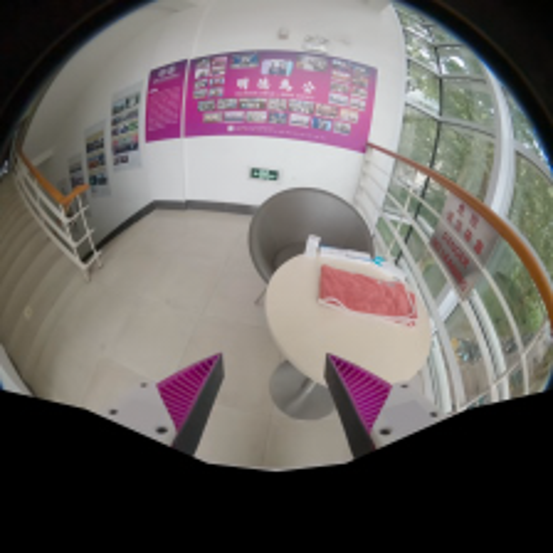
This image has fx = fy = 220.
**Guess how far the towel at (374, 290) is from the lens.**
Along the camera's viewing axis, the towel at (374, 290) is 27.5 inches out.

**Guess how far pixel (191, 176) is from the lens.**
Along the camera's viewing axis, pixel (191, 176) is 97.4 inches out.

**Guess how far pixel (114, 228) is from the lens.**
Along the camera's viewing axis, pixel (114, 228) is 118.0 inches out.

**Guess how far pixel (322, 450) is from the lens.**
Along the camera's viewing axis, pixel (322, 450) is 34.8 inches out.

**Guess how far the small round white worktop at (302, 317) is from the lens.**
Along the camera's viewing axis, the small round white worktop at (302, 317) is 24.1 inches out.

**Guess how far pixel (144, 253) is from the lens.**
Along the camera's viewing axis, pixel (144, 253) is 78.2 inches out.

